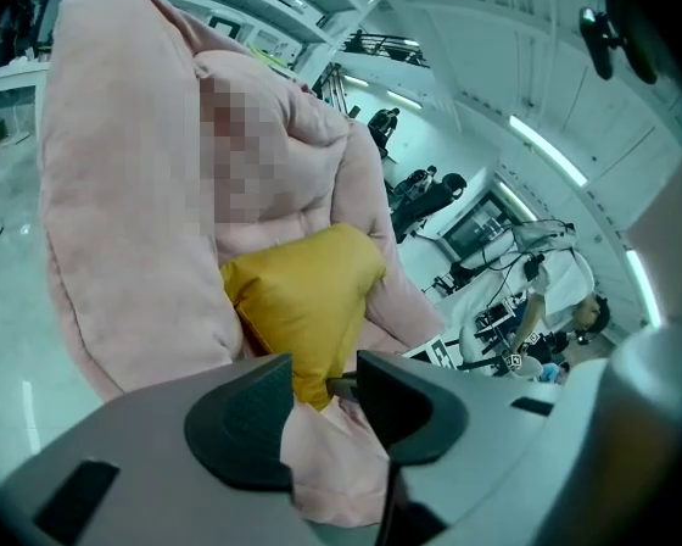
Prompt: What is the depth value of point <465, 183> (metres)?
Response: 1.241 m

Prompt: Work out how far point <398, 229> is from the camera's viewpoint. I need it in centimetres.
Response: 156.2 cm

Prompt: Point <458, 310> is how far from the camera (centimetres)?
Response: 112.7 cm

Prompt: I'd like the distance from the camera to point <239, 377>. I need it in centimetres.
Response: 6.0 cm

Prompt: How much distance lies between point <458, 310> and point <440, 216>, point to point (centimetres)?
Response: 366.9 cm

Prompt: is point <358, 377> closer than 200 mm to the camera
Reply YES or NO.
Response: YES

